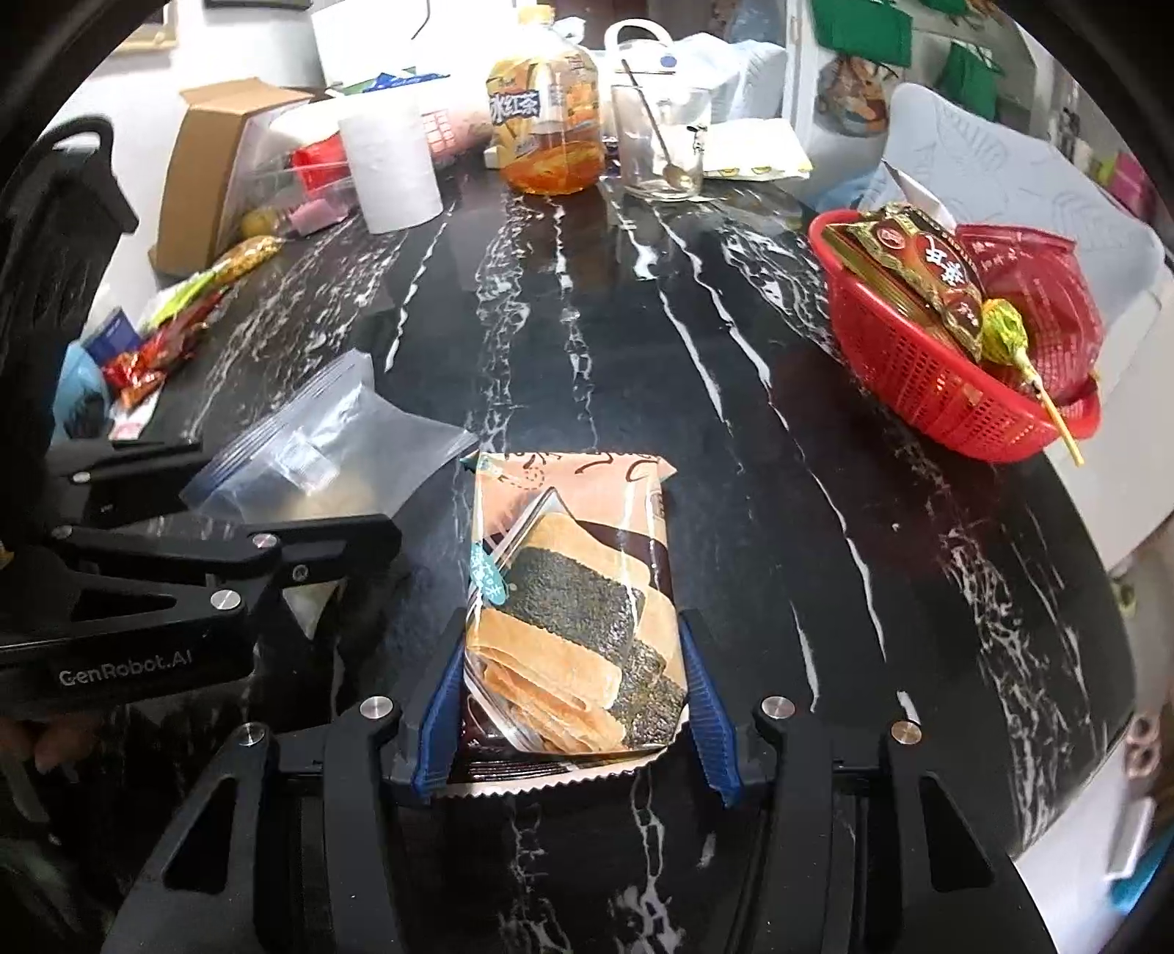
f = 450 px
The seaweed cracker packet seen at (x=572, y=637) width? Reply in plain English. I'd say 0.049 m.
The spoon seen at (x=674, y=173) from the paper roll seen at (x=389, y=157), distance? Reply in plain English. It's about 0.241 m.
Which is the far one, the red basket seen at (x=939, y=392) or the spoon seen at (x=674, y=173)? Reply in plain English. That would be the spoon.
